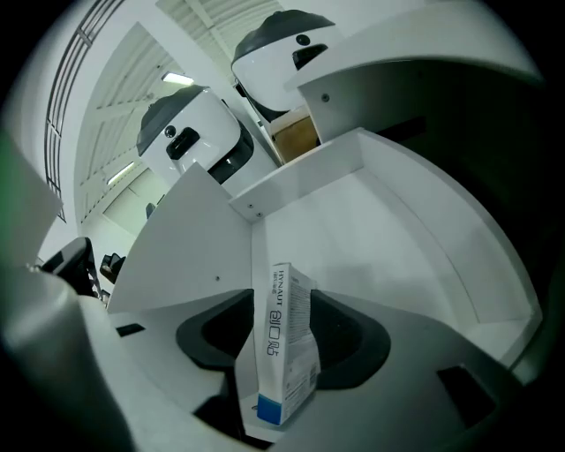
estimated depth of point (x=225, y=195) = 26 cm
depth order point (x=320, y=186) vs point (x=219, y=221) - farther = point (x=320, y=186)
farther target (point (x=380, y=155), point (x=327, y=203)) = point (x=327, y=203)
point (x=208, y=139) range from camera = 48 cm
